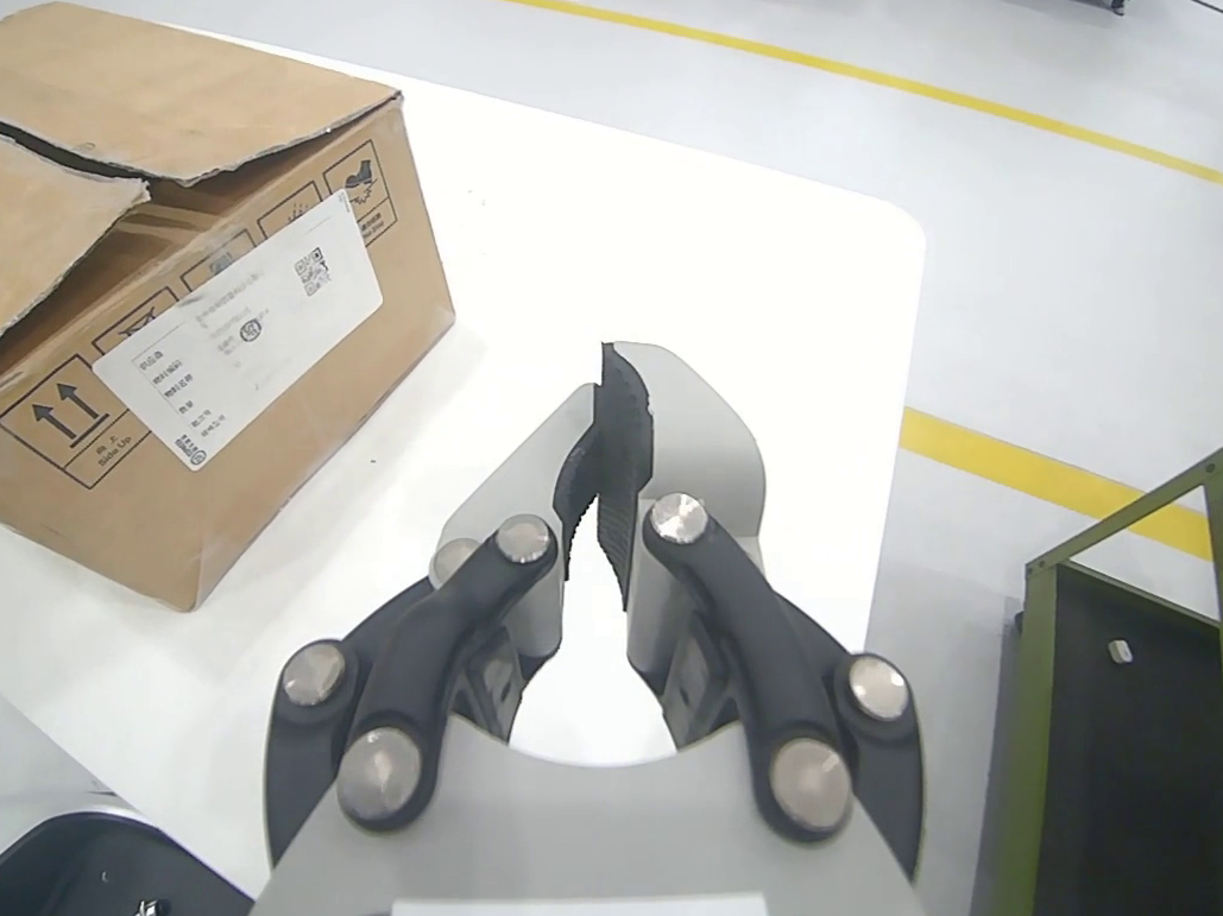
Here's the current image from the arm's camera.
Measured from the camera, the white label is 253 mm away.
Taking its longest dimension, the white label measures about 129 mm.
